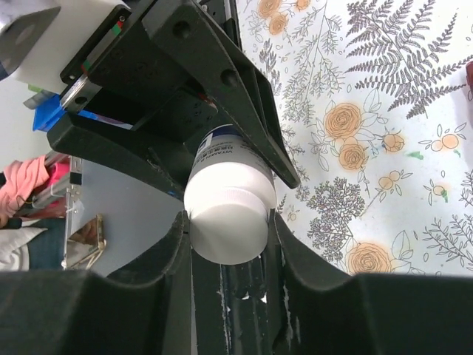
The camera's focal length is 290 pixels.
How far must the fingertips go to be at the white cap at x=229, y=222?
0.6 inches
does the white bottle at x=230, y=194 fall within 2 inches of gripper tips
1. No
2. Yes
2
